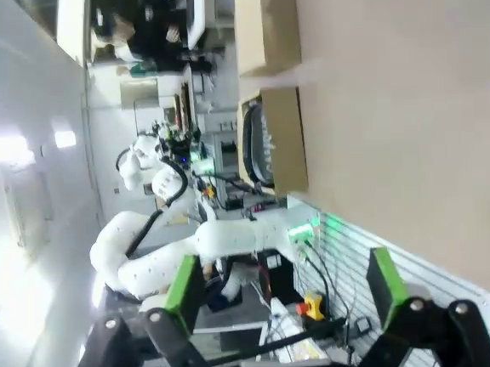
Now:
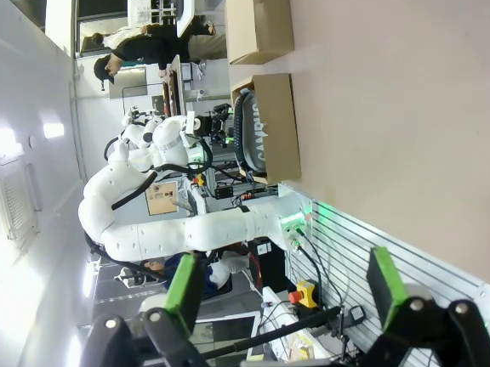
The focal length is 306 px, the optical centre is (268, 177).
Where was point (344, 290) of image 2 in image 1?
[350, 302]
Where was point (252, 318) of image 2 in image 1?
[259, 329]
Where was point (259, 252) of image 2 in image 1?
[269, 265]
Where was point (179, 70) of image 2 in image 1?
[191, 82]
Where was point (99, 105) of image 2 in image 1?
[111, 116]
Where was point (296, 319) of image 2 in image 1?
[303, 330]
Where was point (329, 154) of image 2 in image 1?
[335, 165]
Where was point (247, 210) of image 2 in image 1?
[255, 219]
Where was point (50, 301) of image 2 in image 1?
[59, 308]
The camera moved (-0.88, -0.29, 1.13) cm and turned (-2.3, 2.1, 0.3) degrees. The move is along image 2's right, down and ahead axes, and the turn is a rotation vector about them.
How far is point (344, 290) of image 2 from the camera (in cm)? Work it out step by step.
Same point in image 1: (350, 302)
Lens distortion: too large to triangulate
Estimated depth ≈ 84.9 cm
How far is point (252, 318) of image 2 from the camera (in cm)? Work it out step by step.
Same point in image 1: (259, 329)
Lens distortion: too large to triangulate
Estimated depth ≈ 95.0 cm
